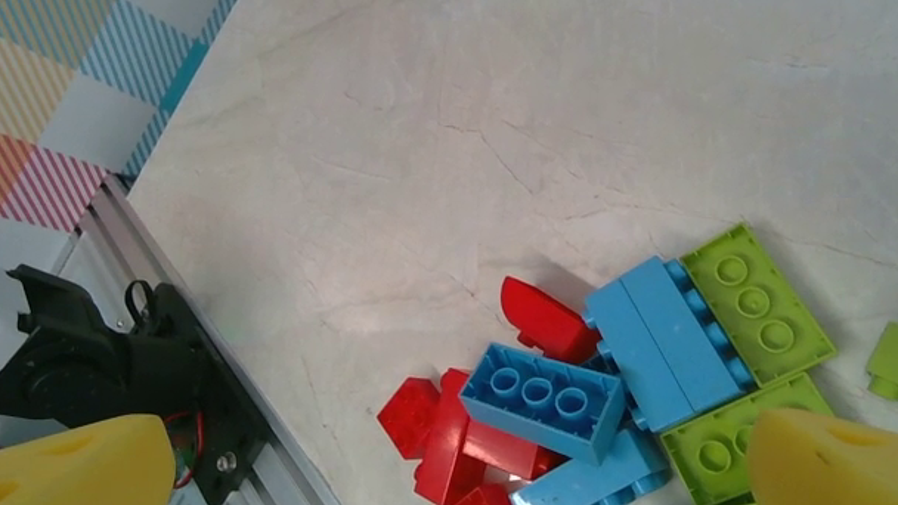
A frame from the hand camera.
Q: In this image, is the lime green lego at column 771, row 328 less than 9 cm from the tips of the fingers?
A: No
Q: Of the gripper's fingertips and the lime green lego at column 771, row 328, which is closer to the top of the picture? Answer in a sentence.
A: The lime green lego at column 771, row 328 is closer to the top edge than the gripper's fingertips.
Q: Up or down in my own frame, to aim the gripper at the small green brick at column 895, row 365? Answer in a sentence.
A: Move the gripper down.
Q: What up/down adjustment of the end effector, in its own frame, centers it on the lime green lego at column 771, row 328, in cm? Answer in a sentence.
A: It's 7.2 cm down.
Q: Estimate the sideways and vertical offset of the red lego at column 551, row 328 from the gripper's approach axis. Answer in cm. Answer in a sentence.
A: Move the gripper 4.6 cm right and 9.0 cm down.
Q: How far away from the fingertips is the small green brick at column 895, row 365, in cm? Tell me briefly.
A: Looks like 18.3 cm.
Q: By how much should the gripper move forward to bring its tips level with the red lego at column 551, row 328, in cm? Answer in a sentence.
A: The red lego at column 551, row 328 is 15.2 cm ahead.
